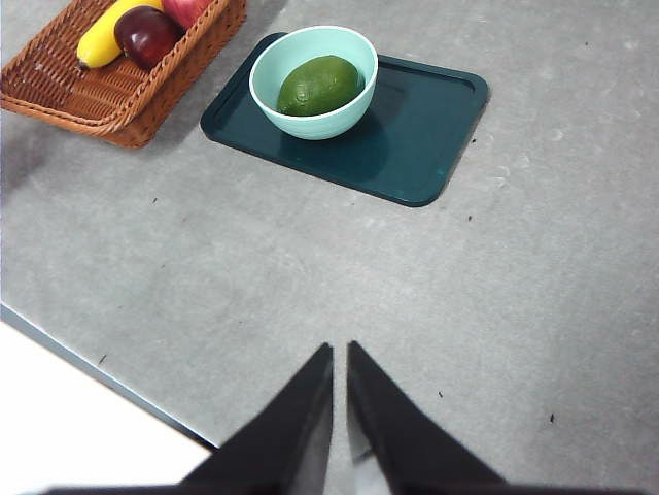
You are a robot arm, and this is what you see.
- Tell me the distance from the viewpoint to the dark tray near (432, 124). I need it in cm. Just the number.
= 45
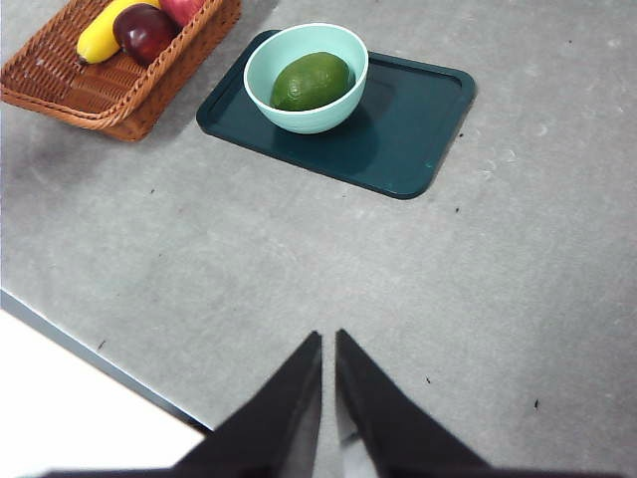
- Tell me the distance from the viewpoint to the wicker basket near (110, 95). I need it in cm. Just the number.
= 53
